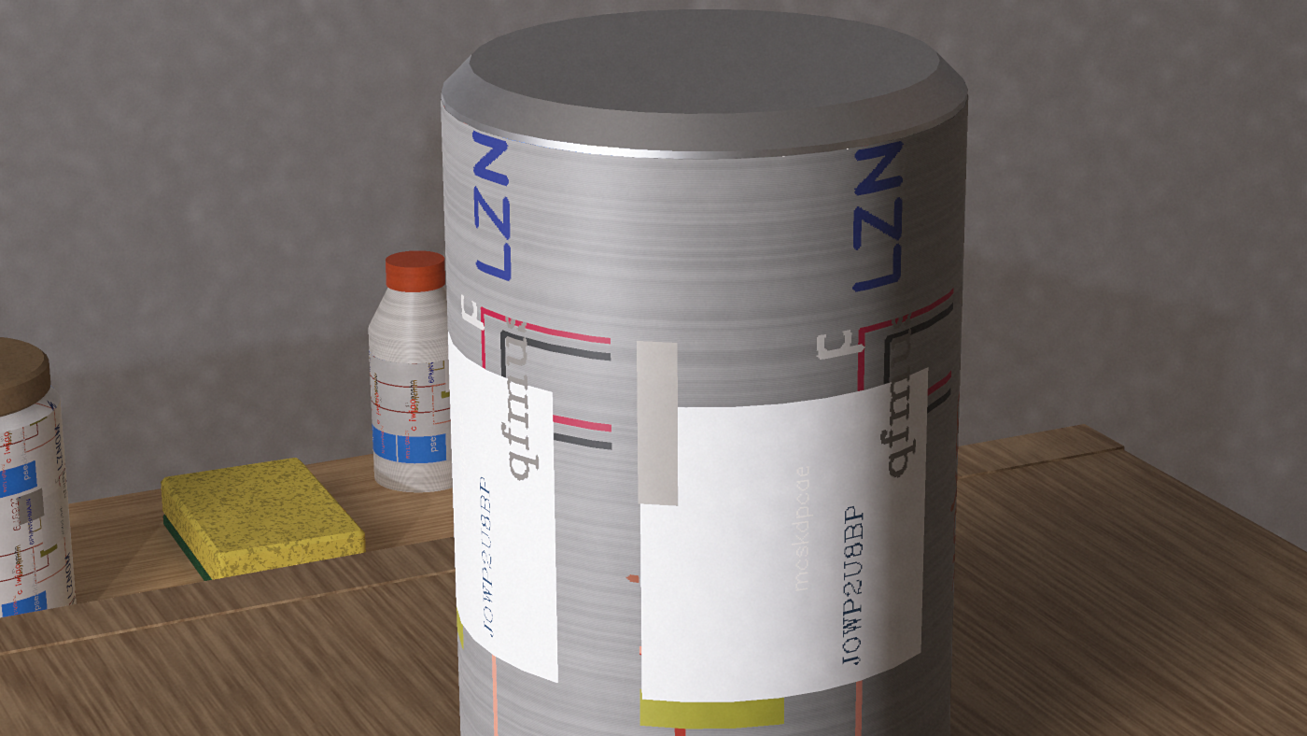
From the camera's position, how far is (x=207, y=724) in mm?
454

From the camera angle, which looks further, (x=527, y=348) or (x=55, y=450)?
(x=55, y=450)

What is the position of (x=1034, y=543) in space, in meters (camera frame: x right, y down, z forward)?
(0.069, 0.032, 0.522)

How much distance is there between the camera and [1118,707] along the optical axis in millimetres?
457

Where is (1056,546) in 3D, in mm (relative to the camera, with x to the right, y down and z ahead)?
(73, 32, 521)

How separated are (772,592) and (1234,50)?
282.3cm

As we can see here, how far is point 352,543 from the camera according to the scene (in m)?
1.354

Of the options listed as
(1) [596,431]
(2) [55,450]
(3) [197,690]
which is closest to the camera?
(1) [596,431]

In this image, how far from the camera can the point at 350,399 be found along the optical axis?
2.790 metres

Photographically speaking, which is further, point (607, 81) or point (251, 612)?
point (251, 612)

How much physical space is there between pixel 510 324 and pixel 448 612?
116mm

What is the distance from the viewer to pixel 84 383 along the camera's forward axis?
2669mm

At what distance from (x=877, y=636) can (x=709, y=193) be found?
7.1 cm

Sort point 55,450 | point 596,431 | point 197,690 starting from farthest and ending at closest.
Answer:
point 55,450 → point 197,690 → point 596,431

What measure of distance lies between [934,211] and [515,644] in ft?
0.278

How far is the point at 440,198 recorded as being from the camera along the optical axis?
109.01 inches

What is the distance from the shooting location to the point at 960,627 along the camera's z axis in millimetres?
487

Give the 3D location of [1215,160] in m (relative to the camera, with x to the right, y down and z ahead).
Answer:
(0.617, -0.228, 3.154)

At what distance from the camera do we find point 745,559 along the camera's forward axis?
0.389 metres

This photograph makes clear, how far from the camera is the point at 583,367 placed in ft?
1.261

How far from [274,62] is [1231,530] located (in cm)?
220.0

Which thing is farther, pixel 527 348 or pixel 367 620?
pixel 367 620

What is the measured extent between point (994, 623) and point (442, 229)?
2.312m
